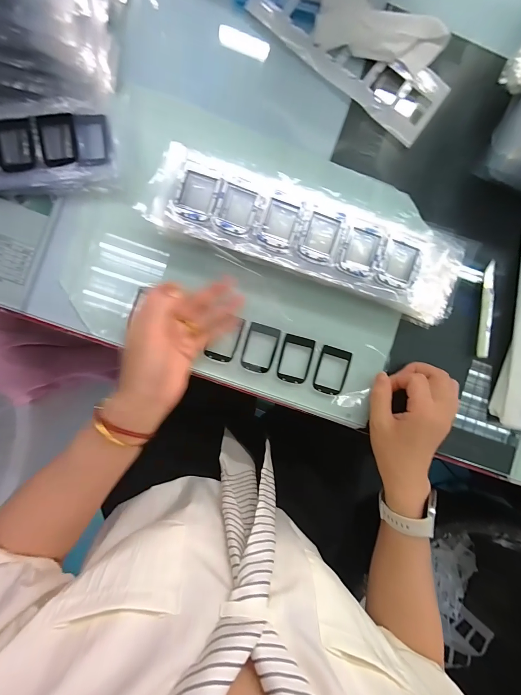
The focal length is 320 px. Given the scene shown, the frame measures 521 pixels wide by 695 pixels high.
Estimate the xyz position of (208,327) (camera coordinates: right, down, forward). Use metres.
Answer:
(-0.053, -0.020, 0.328)

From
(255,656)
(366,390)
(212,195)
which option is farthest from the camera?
(366,390)

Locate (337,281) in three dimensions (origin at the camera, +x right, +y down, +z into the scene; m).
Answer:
(0.075, -0.064, 0.314)

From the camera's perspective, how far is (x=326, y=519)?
0.52m

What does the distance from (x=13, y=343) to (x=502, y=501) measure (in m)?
0.99

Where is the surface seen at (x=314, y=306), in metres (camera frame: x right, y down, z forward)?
(0.059, -0.045, 0.349)

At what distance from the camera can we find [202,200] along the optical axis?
0.991ft

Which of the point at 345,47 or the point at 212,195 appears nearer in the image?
the point at 212,195

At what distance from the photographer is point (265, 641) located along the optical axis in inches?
8.00

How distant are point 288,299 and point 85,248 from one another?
0.739 feet

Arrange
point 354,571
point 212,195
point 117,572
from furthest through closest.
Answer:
point 354,571 → point 212,195 → point 117,572

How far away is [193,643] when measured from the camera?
19.3 cm

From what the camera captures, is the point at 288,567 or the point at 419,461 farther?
the point at 419,461

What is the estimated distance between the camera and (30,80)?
314 millimetres

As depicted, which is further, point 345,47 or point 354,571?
point 354,571

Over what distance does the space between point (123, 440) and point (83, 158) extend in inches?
11.14

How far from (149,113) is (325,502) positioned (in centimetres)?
58.0

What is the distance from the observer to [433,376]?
0.33 metres

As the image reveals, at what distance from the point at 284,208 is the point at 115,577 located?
0.33m

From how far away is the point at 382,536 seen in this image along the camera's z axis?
0.37 m

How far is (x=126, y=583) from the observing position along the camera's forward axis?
0.717ft

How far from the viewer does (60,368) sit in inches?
21.80

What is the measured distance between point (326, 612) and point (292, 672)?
0.06 metres
